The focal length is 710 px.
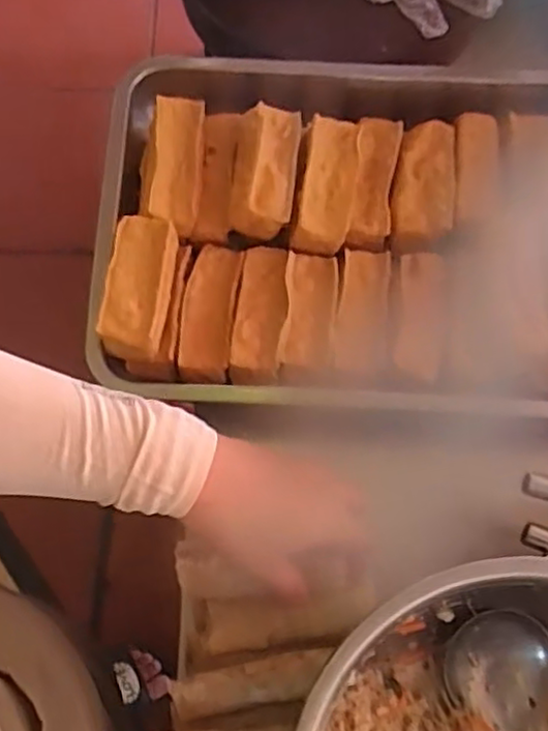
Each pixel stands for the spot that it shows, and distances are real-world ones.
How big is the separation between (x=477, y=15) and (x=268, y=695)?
1.836 ft

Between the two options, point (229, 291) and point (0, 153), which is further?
point (0, 153)

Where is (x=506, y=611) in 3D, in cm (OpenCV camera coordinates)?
(15.6, 16.5, 47.1)

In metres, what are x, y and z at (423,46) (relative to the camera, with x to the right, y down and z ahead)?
(0.124, -0.264, 0.627)

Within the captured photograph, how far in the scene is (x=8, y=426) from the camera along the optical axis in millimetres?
340

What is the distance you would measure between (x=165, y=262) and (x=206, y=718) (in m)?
0.32

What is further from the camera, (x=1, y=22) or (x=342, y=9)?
(x=1, y=22)

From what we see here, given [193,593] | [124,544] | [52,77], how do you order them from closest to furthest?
[193,593]
[124,544]
[52,77]

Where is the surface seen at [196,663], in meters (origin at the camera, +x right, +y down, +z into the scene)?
(-0.050, 0.195, 0.447)

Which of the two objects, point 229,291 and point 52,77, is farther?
point 52,77

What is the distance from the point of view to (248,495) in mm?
388

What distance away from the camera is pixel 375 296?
1.837 feet

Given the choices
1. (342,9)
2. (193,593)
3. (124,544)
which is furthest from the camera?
(124,544)

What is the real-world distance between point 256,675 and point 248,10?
1.707ft

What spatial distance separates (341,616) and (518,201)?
0.35 metres

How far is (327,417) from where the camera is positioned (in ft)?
1.82

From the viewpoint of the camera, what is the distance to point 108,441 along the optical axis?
0.34m

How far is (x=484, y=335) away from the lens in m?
0.54

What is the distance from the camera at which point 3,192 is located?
1618mm

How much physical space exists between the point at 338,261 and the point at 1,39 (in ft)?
4.57

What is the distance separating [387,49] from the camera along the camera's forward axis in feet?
2.04

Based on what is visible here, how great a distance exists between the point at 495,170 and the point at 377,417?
224 millimetres

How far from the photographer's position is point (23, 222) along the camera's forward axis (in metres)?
1.61
